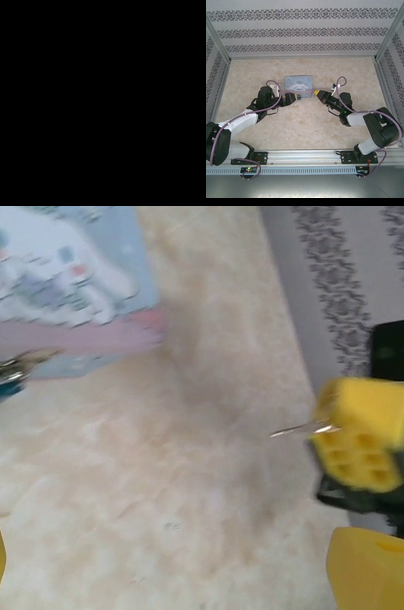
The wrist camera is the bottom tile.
Could you tell me how far to the left or right the cartoon tin at <3, 263> is from the fingers? Looks like 6.7 cm to the left.
Up-down offset from the TCP line to the cartoon tin at <3, 263>, per the wrist camera? Go 5.5 cm up.
how far do the fingers have to go forward to get to the cartoon tin at <3, 263> The cartoon tin at <3, 263>: 9.6 cm.
